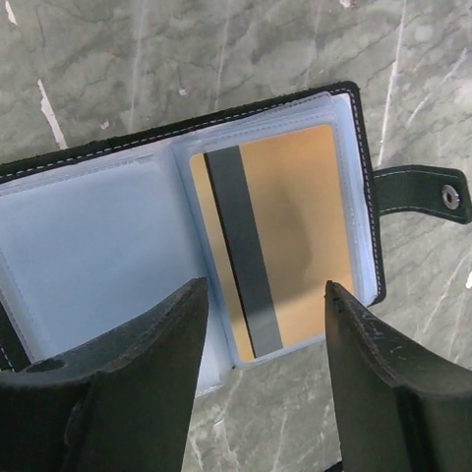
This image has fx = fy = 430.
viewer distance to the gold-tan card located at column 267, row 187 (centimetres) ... 15
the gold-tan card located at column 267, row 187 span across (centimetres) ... 5
